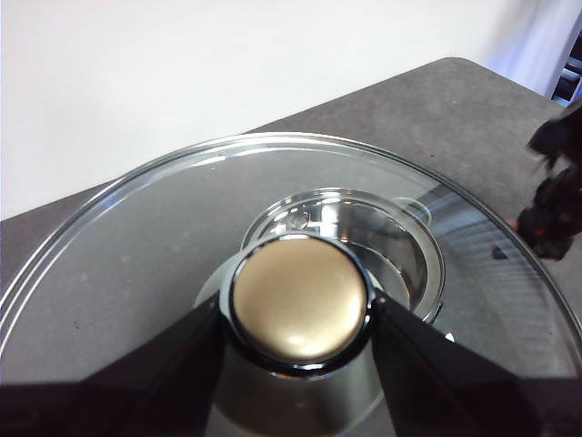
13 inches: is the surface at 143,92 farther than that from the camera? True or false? true
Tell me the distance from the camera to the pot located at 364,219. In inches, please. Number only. 21.2
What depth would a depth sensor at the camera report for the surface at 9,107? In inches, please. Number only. 24.2
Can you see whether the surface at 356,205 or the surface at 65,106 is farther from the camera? surface at 65,106
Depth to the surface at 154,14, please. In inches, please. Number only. 25.7
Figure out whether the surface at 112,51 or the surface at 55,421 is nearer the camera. surface at 55,421
